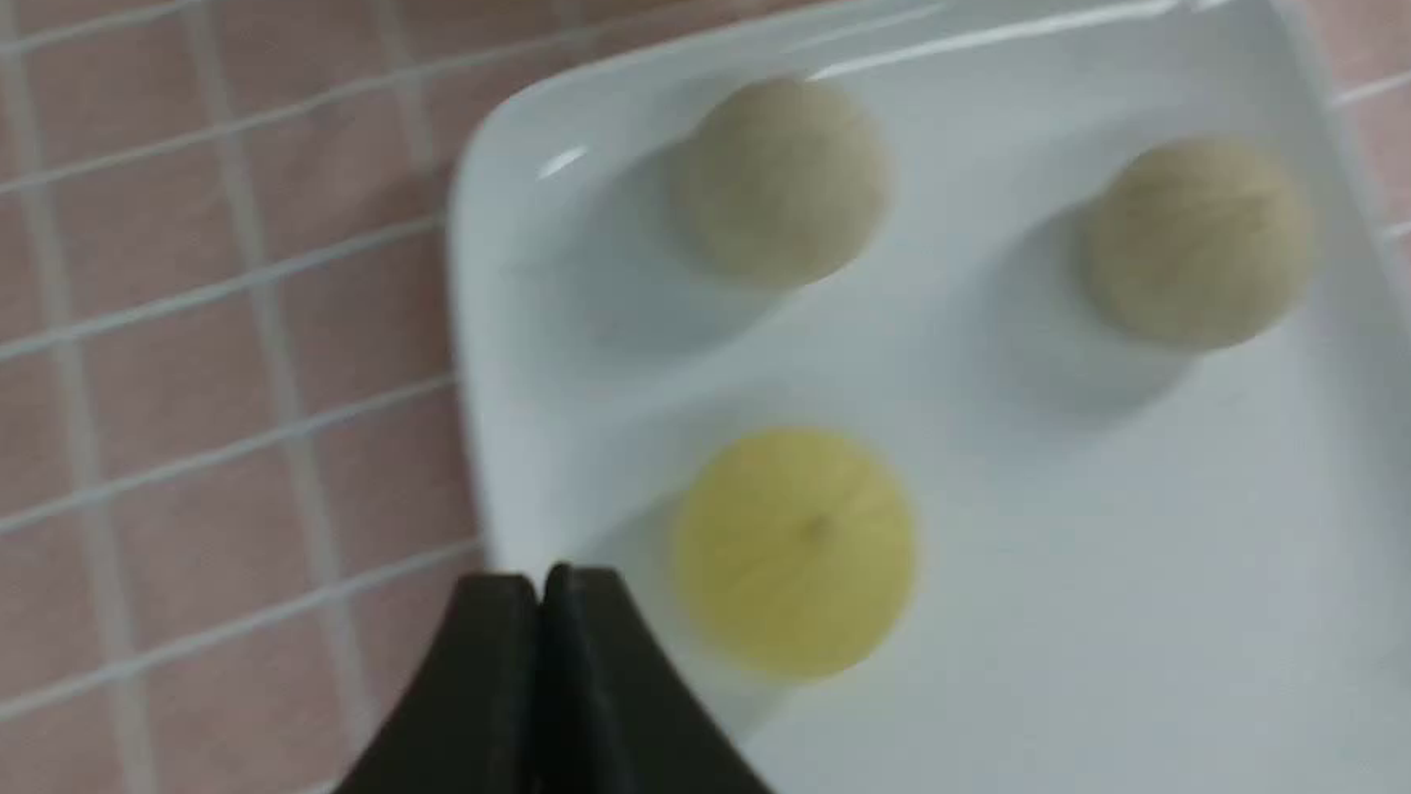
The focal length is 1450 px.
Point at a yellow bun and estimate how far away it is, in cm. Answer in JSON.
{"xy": [794, 548], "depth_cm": 30.4}
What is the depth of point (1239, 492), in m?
0.371
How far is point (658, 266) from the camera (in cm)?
36.5
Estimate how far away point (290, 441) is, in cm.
36.0
